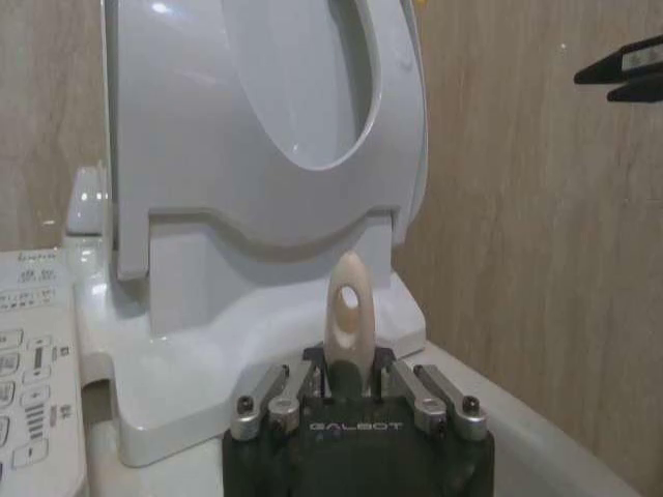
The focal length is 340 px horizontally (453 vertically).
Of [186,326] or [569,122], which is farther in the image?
[569,122]

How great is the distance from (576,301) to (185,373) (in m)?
0.643

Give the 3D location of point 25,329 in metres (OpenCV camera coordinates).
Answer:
(-0.211, 0.038, 0.229)

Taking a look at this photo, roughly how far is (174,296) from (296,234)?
138mm

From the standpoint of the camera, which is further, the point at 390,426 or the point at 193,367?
the point at 193,367

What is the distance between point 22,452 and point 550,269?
728 millimetres

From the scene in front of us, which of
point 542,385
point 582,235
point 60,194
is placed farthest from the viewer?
point 542,385

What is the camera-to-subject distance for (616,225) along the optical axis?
1.825 ft

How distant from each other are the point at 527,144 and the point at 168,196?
2.105 ft

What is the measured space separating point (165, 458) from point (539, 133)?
703 mm

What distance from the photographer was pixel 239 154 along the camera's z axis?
318mm

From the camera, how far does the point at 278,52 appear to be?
41.6 cm

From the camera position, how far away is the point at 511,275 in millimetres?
682

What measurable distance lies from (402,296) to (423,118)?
0.188 metres

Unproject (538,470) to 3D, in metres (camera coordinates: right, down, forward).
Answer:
(0.166, 0.132, 0.273)

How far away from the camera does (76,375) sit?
20.0cm

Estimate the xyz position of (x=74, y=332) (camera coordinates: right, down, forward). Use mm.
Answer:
(-183, 41, 235)

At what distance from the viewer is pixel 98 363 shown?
28.2 centimetres

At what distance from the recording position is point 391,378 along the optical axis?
0.156m

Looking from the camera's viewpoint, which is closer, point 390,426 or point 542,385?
point 390,426

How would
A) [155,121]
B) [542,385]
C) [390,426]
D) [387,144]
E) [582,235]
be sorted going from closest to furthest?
[390,426] < [155,121] < [387,144] < [582,235] < [542,385]

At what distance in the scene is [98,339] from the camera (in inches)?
11.46

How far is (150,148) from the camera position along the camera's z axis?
27.5cm
